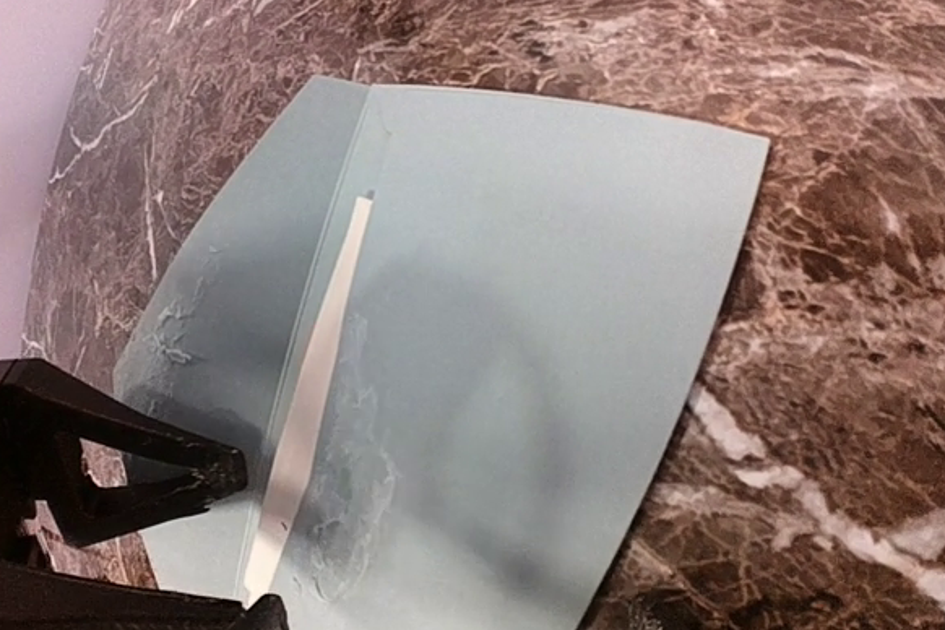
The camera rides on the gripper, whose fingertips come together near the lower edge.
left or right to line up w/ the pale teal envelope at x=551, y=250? right
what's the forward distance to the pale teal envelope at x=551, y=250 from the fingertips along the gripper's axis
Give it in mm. 47 mm
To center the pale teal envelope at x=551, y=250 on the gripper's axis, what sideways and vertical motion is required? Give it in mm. 19 mm right; 56 mm up
